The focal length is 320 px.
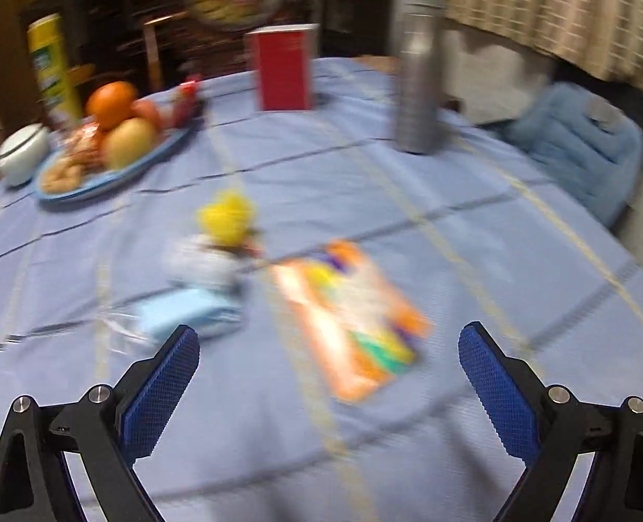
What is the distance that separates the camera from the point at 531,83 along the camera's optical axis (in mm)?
864

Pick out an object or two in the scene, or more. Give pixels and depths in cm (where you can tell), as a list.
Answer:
- red box [283,69]: 44.0 cm
- orange packet [352,320]: 23.2 cm
- grey metal bottle [418,77]: 32.3 cm
- white bowl [21,154]
- yellow can [54,66]
- blue plate [69,193]: 32.3 cm

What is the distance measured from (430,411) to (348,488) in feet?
0.237

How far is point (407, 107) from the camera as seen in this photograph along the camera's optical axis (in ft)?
1.165

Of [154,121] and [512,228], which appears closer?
[512,228]

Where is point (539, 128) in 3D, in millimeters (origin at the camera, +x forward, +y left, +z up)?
(795, -710, 418)

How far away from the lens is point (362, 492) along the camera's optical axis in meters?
0.152

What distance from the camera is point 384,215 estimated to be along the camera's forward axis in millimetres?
312

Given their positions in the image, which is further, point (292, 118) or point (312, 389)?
point (292, 118)

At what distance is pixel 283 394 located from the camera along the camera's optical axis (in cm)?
19.8

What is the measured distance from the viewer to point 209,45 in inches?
18.27

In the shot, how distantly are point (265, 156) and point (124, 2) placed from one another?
3982 mm

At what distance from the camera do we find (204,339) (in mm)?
225

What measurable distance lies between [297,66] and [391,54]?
1.539 meters

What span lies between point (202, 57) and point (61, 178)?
12.98 inches

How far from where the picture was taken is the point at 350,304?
241mm

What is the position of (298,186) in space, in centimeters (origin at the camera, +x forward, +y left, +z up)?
(34.8, 2.5, 8.2)

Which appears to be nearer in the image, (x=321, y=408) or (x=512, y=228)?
(x=321, y=408)
